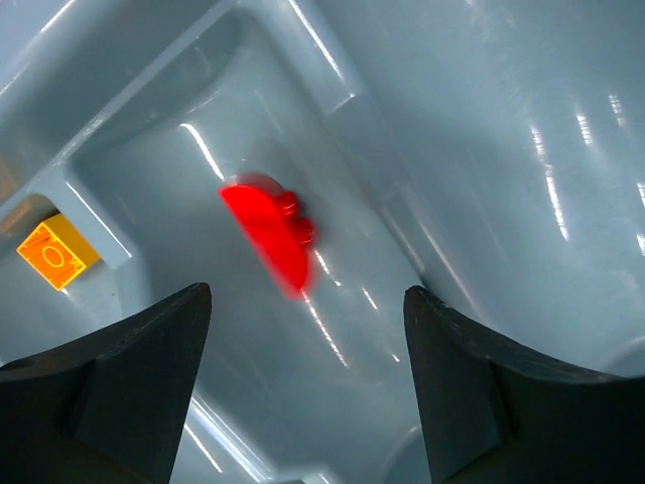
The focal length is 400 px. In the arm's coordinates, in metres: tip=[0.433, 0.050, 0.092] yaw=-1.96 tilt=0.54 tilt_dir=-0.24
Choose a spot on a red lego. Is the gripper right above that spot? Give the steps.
Red lego: pixel (270, 230)
Going straight down, the gripper lands at: (318, 244)
Offset right in the picture ≈ -0.021 m
Offset up in the picture ≈ 0.011 m
Picture right, in the arm's axes = (cos(yaw), sin(yaw)) = (cos(-1.96), sin(-1.96)) = (-0.379, -0.925)
Picture up, in the arm's axes = (-sin(yaw), cos(yaw)) = (0.925, -0.379)
Move = offset right × picture right + offset up × picture up = -0.021 × (-0.379, -0.925) + 0.011 × (0.925, -0.379) = (0.018, 0.015) m
New position = tip + move = (0.433, 0.050) + (0.018, 0.015) = (0.451, 0.065) m
Distance to move = √(0.018² + 0.015²) = 0.023 m
Lined up (within 0.02 m)? 0.023 ≥ 0.02, so no
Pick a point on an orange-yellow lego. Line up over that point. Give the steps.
Orange-yellow lego: pixel (55, 252)
Going straight down, the gripper lands at: (318, 244)
Offset right in the picture ≈ -0.141 m
Offset up in the picture ≈ -0.008 m
Picture right, in the arm's axes = (cos(yaw), sin(yaw)) = (cos(-1.96), sin(-1.96)) = (-0.379, -0.925)
Picture up, in the arm's axes = (-sin(yaw), cos(yaw)) = (0.925, -0.379)
Move = offset right × picture right + offset up × picture up = -0.141 × (-0.379, -0.925) + (-0.008) × (0.925, -0.379) = (0.046, 0.133) m
New position = tip + move = (0.433, 0.050) + (0.046, 0.133) = (0.479, 0.183) m
Distance to move = √(0.046² + 0.133²) = 0.141 m
Already lined up (within 0.02 m)? 0.141 ≥ 0.02, so no
